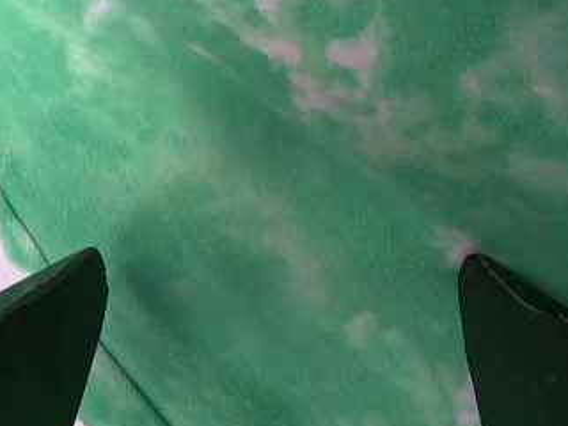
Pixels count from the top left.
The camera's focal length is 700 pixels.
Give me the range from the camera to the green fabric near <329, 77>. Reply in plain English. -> Somewhere near 11.3 centimeters.
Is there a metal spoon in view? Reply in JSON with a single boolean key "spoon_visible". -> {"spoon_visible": false}
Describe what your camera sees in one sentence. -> A close-up of green fabric with pale, blotchy tie-dye-like patches and a dark seam line at the lower left, with your two dark gripper fingers at the bottom left and right edges.
